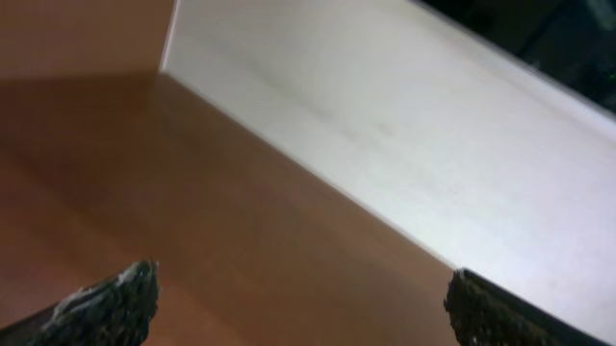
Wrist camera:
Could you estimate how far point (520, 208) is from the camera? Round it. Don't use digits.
Fifty-nine centimetres
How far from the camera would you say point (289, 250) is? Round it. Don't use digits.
Forty-seven centimetres
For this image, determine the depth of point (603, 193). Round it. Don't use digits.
Fifty-four centimetres
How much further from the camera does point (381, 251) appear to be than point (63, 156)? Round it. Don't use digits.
Nineteen centimetres
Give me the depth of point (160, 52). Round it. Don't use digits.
Seventy-one centimetres
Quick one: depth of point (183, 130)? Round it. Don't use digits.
Fifty-nine centimetres
